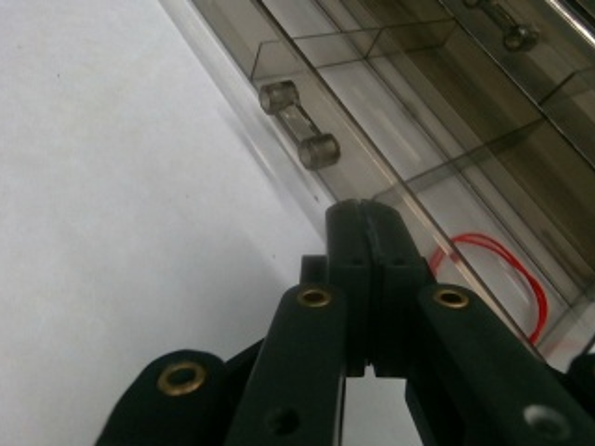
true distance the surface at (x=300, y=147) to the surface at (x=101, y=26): 8.7 cm.
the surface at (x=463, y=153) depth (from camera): 18.6 cm.
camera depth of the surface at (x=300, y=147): 13.3 cm.
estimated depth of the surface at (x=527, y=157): 17.5 cm.
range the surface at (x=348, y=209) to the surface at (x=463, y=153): 11.3 cm.
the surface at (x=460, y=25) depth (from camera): 17.0 cm.
